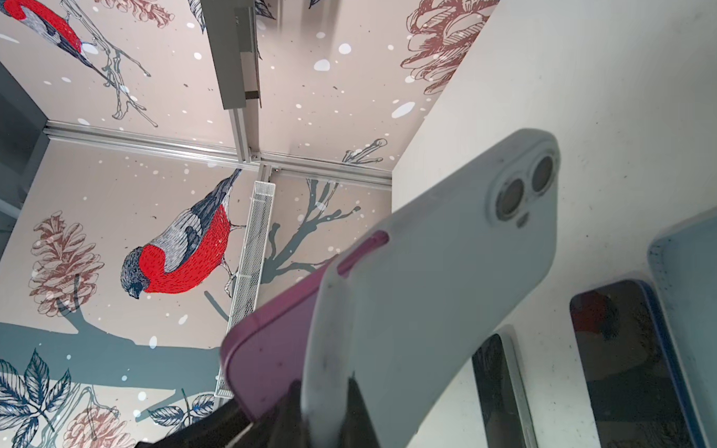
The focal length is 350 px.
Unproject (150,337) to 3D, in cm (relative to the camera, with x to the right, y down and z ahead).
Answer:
(-48.9, 24.7, 80.1)

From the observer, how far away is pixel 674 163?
0.877 feet

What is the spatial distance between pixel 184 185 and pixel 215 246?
7.24 inches

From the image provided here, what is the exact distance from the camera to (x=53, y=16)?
57.3cm

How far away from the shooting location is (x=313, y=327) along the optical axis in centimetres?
9.3

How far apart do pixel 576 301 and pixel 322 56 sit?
545 millimetres

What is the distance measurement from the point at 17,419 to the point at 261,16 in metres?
0.91

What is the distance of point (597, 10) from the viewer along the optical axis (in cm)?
34.1

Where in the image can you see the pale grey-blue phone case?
(437,277)

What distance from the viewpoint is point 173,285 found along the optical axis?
843 mm

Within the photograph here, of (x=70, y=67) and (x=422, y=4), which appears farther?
(x=70, y=67)

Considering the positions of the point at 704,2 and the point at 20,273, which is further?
the point at 20,273

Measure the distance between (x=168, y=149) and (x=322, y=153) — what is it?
423mm

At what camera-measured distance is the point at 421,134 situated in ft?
2.57

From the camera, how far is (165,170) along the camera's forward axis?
0.91m

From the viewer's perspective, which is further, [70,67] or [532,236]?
[70,67]

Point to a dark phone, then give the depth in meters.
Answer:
(502, 408), 0.407 meters

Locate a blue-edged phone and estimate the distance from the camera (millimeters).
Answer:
(628, 387), 281 millimeters

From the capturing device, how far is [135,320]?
80.3cm

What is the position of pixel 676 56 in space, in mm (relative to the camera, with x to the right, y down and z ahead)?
(224, -112, 269)
